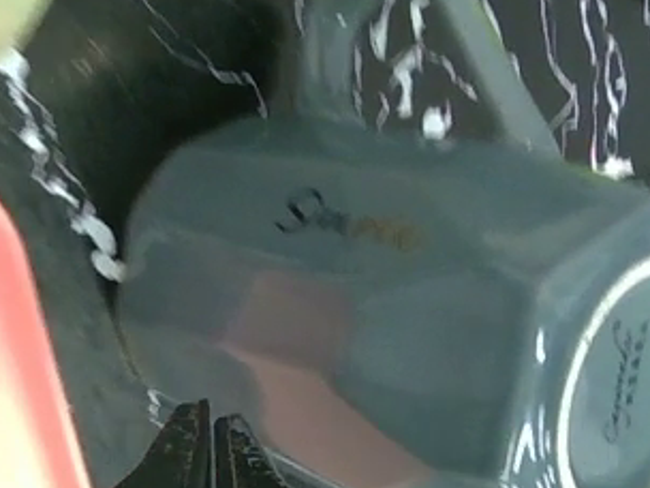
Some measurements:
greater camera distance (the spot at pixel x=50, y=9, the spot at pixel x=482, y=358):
The spot at pixel x=50, y=9.
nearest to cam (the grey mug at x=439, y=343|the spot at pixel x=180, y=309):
The grey mug at x=439, y=343.
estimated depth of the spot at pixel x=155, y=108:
201 mm.
